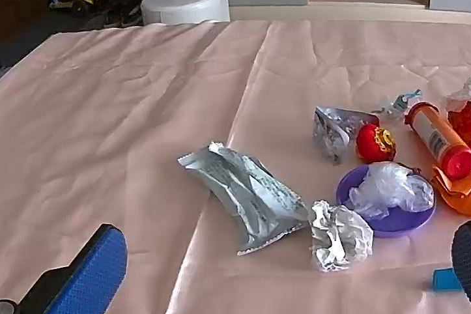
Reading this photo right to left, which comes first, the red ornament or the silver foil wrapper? The red ornament.
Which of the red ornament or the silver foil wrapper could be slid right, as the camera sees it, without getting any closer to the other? The red ornament.
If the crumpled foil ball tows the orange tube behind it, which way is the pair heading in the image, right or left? Left.
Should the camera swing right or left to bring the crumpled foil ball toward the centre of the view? Right.
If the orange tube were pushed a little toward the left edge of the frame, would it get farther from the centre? No.
